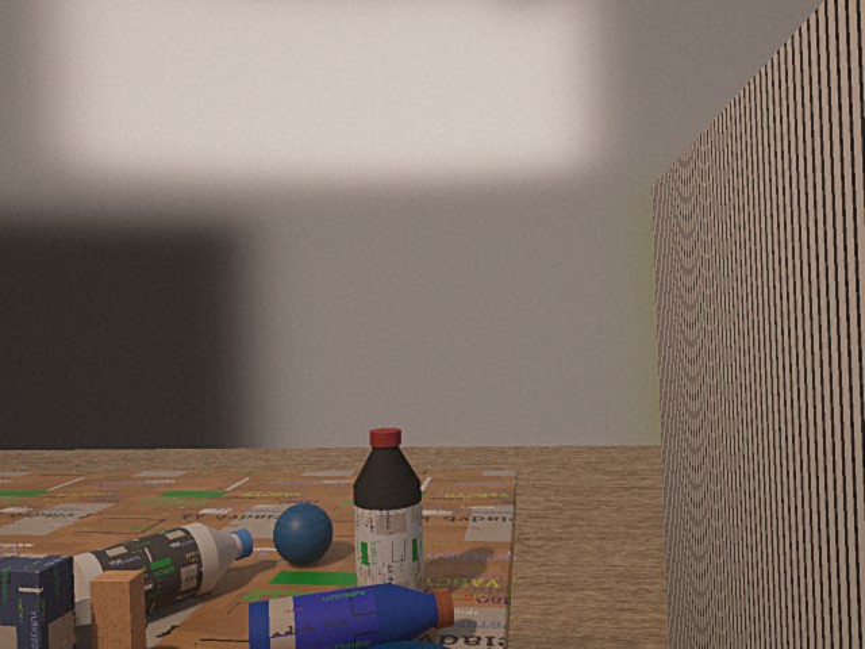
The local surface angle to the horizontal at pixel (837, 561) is 90°.
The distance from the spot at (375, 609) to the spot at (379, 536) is 3.1 inches.
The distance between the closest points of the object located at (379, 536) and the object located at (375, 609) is 0.9 inches.
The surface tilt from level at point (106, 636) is 90°.
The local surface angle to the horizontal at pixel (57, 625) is 90°.
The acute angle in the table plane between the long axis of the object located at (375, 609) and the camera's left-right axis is 15°.
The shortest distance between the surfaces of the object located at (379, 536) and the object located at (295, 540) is 3.6 inches.
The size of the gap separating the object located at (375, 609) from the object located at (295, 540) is 6.3 inches.
